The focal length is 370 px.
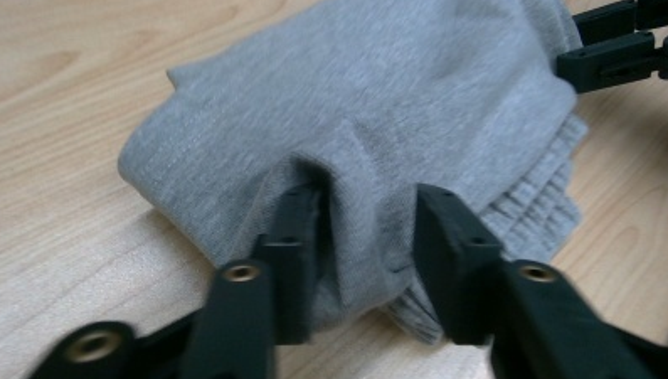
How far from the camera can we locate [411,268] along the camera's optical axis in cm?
10.3

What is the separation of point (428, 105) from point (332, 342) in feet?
0.292

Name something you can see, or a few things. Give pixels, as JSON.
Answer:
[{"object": "garment", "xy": [376, 100]}]

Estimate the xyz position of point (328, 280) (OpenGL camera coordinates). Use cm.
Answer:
(-0.1, -2.4, -9.5)

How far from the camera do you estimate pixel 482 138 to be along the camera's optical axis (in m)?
0.130

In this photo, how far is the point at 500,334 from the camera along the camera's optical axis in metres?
0.069

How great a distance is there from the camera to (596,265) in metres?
0.177

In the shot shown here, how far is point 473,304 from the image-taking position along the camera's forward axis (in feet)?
0.244

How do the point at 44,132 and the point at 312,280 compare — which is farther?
the point at 44,132

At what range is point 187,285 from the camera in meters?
0.126

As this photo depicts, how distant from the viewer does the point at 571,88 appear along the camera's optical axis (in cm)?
18.5

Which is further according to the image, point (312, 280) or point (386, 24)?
point (386, 24)

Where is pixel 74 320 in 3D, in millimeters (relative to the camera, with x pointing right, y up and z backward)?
(-81, -41, -112)

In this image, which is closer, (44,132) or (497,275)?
(497,275)

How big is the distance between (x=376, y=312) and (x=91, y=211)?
0.363 feet

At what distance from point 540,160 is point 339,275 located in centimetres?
12.2

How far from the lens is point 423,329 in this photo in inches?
4.51
